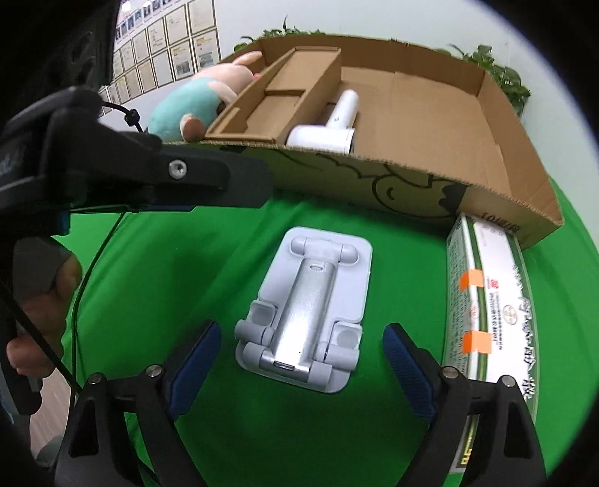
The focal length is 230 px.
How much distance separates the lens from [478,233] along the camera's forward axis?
0.425 ft

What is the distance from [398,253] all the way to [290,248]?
3.25 inches

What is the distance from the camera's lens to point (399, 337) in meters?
0.096

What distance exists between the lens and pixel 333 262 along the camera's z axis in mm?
143

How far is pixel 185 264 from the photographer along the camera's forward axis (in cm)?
17.3

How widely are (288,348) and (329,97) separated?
1.049 feet

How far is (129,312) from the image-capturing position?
0.147 m

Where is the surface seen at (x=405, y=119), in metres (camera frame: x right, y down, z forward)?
(0.137, -0.182, 0.239)

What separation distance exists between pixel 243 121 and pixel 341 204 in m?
0.143

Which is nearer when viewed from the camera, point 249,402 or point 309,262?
point 249,402

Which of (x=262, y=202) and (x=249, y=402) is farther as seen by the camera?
(x=249, y=402)

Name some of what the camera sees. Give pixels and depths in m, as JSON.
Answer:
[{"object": "white hair dryer", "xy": [330, 127], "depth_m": 0.178}, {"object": "plush pig", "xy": [195, 101], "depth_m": 0.176}, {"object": "folded pale-grey phone stand", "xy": [307, 311], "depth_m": 0.121}, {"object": "cardboard insert", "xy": [277, 101], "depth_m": 0.237}, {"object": "cardboard box", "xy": [374, 180], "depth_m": 0.156}]

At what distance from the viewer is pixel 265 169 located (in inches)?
3.23

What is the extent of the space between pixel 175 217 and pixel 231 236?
0.080m

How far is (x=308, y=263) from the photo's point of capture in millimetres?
139

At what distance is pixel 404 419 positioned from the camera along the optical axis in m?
0.096

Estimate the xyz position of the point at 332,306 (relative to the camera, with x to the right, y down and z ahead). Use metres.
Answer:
(0.018, 0.027, 0.128)

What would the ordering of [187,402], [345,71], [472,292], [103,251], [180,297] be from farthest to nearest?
1. [345,71]
2. [103,251]
3. [180,297]
4. [472,292]
5. [187,402]
